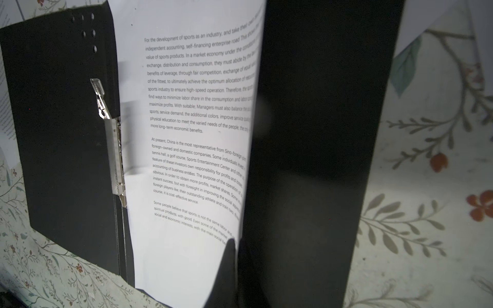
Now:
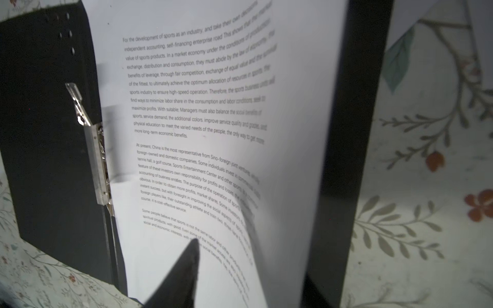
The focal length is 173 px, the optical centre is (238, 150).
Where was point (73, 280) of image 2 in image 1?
[80, 270]
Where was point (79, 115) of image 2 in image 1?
[100, 109]
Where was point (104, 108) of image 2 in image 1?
[123, 103]
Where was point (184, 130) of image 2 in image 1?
[200, 125]
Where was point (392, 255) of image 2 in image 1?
[396, 252]
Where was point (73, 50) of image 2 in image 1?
[95, 48]
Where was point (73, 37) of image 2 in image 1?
[96, 36]
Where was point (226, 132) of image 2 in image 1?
[239, 127]
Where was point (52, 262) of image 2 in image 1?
[60, 252]
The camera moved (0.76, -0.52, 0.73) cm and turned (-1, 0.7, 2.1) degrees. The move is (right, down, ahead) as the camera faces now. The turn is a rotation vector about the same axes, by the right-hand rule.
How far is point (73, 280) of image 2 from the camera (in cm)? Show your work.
Match in image 1: (80, 270)
Lens distortion: small, but non-square pixels can throw off triangulation
Depth: about 26.9 cm
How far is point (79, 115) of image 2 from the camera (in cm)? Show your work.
Match in image 1: (100, 109)
Lens distortion: small
With the camera's turn undone = (100, 109) rotated by (1, -0.7, -2.1) degrees = (94, 111)
Disparity in x = 94 - 79 = 15 px
Pixels from centre = 94 - 238 = -144 px
Depth = (focal length * move right - pixels from centre * move ahead) / disparity = (173 * 0.76 - (-144) * 0.73) / 15 = (131.48 - (-105.12)) / 15 = 236.6 / 15 = 15.8 cm
